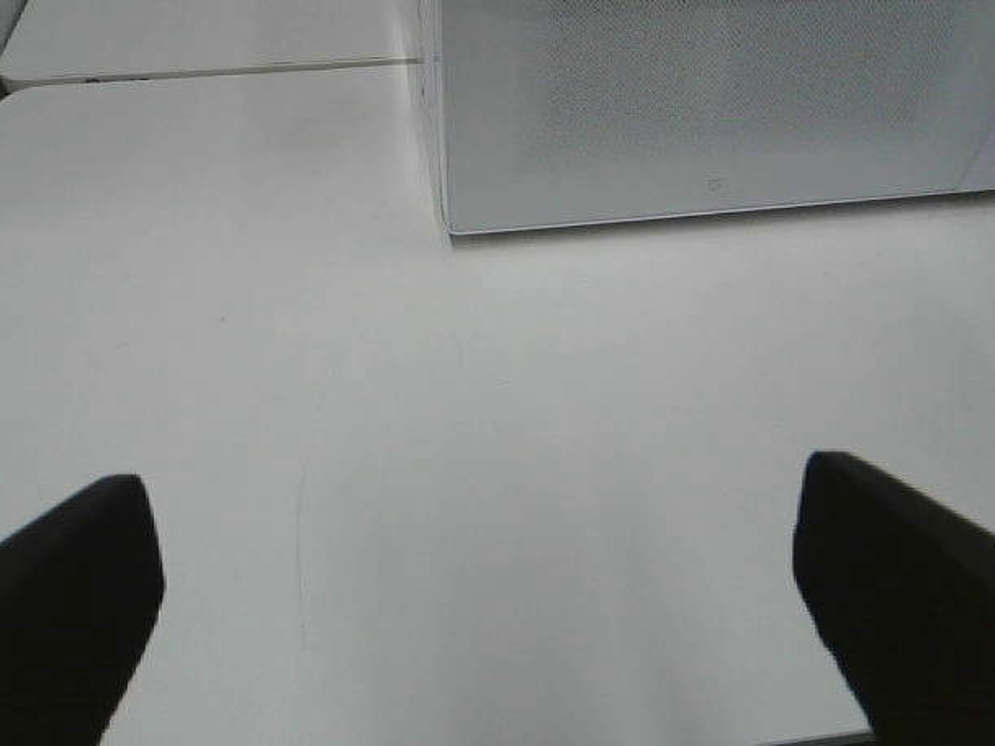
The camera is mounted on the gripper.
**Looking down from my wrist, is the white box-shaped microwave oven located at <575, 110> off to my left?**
No.

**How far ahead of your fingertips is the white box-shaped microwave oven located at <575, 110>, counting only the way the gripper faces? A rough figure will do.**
Moving straight along its axis, the tool tip reaches the level of the white box-shaped microwave oven located at <575, 110> after 0.39m.

